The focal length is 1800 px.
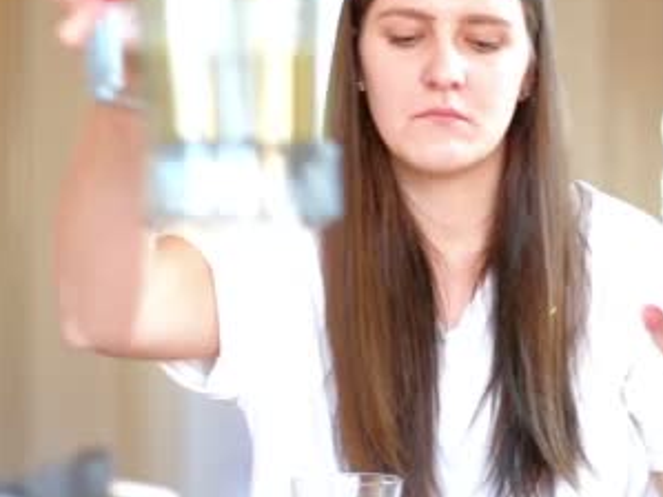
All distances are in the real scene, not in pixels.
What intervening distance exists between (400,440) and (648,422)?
0.21 meters

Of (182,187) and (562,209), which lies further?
(562,209)

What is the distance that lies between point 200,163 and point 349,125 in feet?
2.18

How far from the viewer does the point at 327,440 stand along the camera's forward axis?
1.47m

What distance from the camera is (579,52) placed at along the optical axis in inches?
169

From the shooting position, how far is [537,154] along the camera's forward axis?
150 centimetres

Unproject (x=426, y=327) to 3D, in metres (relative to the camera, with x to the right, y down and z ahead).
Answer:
(0.08, 0.06, 1.48)

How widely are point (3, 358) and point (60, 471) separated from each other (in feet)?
12.0

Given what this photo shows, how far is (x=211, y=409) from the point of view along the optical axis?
175 inches

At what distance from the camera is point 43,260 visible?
4452mm

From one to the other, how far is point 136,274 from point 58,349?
3.21 meters

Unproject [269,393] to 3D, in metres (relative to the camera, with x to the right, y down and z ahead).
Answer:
(-0.05, 0.12, 1.50)

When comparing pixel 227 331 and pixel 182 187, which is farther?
pixel 227 331

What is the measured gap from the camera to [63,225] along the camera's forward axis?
48.1 inches

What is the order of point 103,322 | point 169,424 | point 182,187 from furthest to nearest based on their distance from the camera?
point 169,424 → point 103,322 → point 182,187

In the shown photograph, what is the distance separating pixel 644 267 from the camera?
153cm

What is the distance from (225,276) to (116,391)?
9.63ft

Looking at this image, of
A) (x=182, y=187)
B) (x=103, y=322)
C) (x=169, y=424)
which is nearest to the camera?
(x=182, y=187)

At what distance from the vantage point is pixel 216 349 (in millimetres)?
1545

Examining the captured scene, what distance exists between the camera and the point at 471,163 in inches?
57.4

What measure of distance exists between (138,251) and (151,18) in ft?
1.41

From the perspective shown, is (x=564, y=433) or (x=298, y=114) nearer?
(x=298, y=114)

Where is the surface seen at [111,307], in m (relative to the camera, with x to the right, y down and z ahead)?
(-0.16, 0.04, 1.32)
